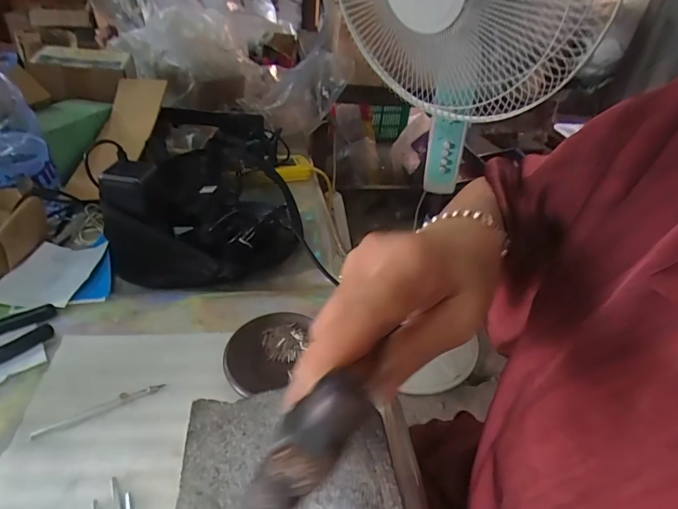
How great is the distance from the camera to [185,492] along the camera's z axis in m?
0.288

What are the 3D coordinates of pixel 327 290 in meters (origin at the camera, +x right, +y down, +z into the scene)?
(-0.015, 0.047, 0.567)

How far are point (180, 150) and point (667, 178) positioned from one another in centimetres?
69.3

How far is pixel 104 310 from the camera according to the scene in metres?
0.485

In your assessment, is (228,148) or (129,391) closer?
(129,391)

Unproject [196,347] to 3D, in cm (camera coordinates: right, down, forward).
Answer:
(-14.9, 9.8, 45.2)

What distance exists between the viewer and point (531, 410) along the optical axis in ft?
0.811

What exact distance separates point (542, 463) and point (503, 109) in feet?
1.793

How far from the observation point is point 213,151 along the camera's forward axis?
673 millimetres

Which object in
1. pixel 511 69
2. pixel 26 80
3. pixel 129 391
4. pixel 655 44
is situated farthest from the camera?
pixel 655 44

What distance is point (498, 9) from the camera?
1.764 feet

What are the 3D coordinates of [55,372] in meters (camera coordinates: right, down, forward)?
(-0.272, 0.114, 0.413)

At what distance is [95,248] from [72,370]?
22.6 cm

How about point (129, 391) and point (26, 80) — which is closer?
point (129, 391)

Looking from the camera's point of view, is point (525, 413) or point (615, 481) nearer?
point (615, 481)

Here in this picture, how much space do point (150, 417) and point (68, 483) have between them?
7.3 cm

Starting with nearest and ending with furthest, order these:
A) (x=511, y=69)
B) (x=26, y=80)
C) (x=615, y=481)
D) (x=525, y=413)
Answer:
(x=615, y=481)
(x=525, y=413)
(x=511, y=69)
(x=26, y=80)

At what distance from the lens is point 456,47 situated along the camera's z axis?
590 millimetres

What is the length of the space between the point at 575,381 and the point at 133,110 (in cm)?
77.6

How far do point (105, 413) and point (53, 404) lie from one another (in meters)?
0.048

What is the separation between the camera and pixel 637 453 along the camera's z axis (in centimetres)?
19.8

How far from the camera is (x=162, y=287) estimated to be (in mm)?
529

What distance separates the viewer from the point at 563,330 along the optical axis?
0.863 feet
